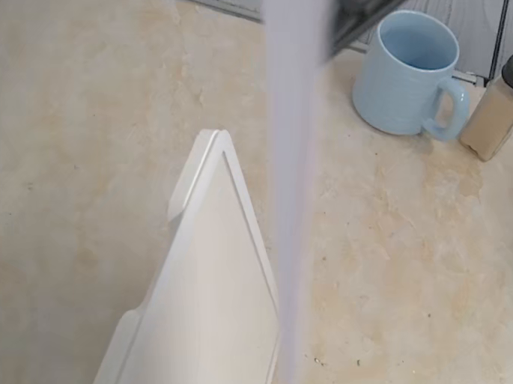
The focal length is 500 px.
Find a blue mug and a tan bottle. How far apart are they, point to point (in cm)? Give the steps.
Blue mug: at (413, 51), depth ≈ 55.2 cm
Tan bottle: at (508, 98), depth ≈ 50.4 cm
Difference across the image ≈ 10.2 cm
Depth difference = 55.2 - 50.4 = 4.8 cm
Straight-line distance = √(difference across the image² + depth difference²) = √(10.2² + 4.8²) = 11.3 cm
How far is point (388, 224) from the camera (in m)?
0.50
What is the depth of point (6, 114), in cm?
50.6
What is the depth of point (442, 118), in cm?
56.5
